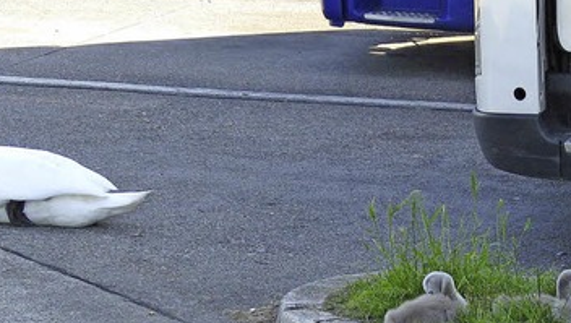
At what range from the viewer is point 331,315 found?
12.5 metres

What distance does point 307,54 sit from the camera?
25.4 metres

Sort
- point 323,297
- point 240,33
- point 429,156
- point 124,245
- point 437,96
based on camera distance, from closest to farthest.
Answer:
point 323,297
point 124,245
point 429,156
point 437,96
point 240,33

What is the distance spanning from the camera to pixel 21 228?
51.4ft

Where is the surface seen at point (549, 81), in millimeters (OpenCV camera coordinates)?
(962, -290, 13358)

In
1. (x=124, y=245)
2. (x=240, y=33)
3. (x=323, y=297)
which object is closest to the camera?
(x=323, y=297)

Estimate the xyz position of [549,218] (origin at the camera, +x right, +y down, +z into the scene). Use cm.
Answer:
(118, 25, 1634)

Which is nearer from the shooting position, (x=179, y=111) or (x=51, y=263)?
(x=51, y=263)

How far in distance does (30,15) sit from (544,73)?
15.1m

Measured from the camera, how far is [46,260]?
1470 centimetres

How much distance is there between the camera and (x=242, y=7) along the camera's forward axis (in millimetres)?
29396

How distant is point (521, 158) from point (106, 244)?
2507 millimetres

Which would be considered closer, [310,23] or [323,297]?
[323,297]

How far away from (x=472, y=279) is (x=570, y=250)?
251 cm

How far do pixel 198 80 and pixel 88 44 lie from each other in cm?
260

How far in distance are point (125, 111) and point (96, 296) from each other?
7.54m

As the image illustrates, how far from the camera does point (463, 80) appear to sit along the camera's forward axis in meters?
23.5

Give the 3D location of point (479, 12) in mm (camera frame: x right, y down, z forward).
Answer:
(703, -541, 13279)

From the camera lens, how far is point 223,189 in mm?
17402

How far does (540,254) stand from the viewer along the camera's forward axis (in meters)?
15.0

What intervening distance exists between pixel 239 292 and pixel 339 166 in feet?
15.0

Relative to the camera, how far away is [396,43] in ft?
87.4
